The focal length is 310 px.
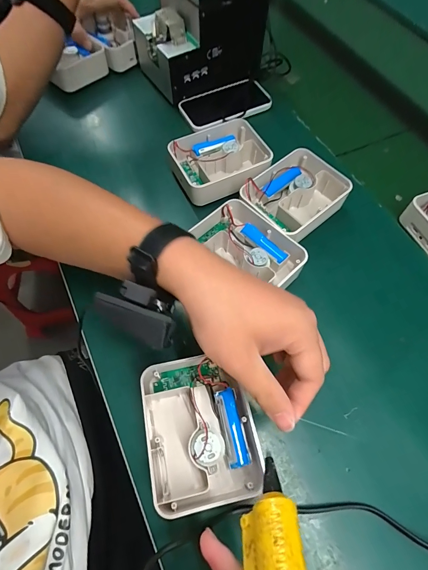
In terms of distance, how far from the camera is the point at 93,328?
0.326m

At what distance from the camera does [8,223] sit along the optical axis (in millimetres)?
306

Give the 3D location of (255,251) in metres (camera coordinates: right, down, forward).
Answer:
(0.050, -0.040, 0.372)

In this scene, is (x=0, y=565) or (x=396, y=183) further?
(x=396, y=183)

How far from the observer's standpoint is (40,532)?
29.9 cm

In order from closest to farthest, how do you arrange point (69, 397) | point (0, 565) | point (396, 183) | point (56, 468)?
point (0, 565), point (56, 468), point (69, 397), point (396, 183)

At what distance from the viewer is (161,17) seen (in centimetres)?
46.8

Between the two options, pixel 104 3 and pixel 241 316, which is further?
pixel 104 3

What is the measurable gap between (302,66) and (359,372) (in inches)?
23.05

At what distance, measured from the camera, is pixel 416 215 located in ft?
1.400

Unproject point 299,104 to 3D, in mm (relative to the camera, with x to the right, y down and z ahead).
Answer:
(151, -316, 549)

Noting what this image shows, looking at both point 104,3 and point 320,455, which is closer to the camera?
point 320,455

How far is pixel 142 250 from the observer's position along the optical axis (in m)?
0.233

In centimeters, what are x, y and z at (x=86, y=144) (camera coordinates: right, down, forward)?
(-21.5, -23.8, 53.0)

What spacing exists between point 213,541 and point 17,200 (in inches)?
13.06

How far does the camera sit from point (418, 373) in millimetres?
348

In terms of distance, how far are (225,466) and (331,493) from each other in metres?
0.104

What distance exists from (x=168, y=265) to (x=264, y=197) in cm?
24.4

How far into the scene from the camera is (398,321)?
0.372 meters

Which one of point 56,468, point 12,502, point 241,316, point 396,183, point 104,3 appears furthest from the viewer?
point 104,3

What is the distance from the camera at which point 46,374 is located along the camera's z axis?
0.460 metres

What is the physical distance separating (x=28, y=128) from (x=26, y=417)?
41.1 cm

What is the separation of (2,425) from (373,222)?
51.4 centimetres
